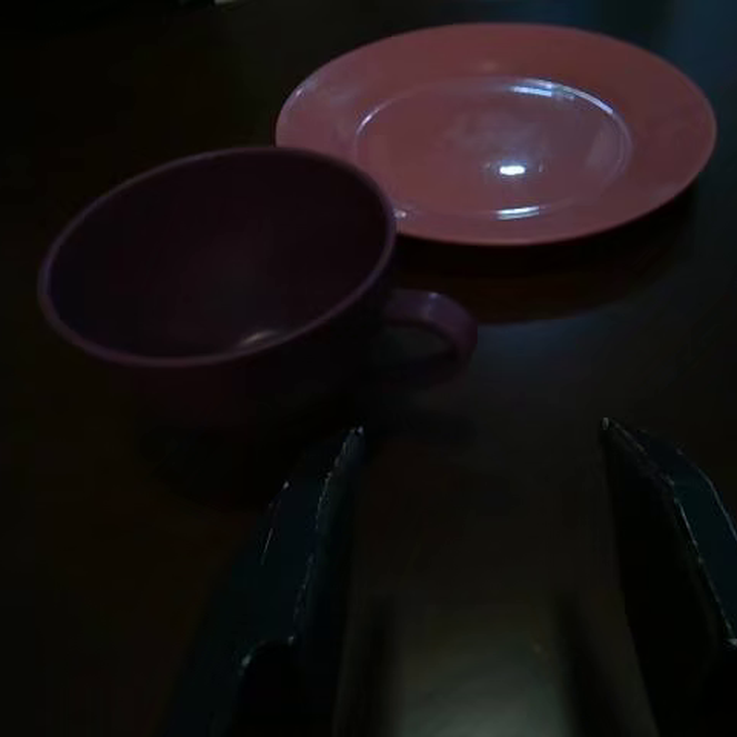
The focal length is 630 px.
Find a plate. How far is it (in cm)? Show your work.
Location: (505, 134)
Edge pixels: (275, 134), (714, 134)
Size in pixels = 714 - 275 = 439 px
Real size ≈ 21.3 cm
Depth = focal length * real size / size in pixels = 630 * 21.3 / 439 = 30.6 cm
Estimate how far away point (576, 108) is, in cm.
34.3
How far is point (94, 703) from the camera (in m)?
0.16
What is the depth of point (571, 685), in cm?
15.8
